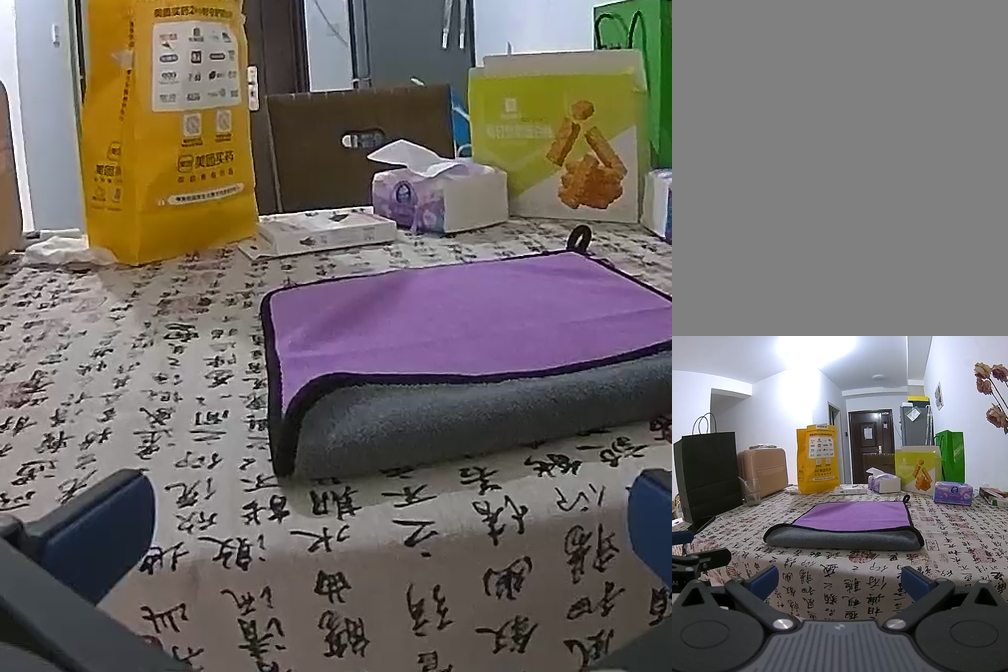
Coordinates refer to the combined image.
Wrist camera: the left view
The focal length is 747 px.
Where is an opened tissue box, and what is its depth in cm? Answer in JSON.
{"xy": [443, 193], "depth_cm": 78.4}
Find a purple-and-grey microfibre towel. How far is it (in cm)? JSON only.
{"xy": [497, 347], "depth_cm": 44.3}
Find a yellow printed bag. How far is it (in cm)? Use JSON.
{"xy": [167, 129], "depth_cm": 73.0}
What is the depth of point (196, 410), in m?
0.390
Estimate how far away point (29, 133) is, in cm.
283.6
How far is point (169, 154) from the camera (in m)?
0.739
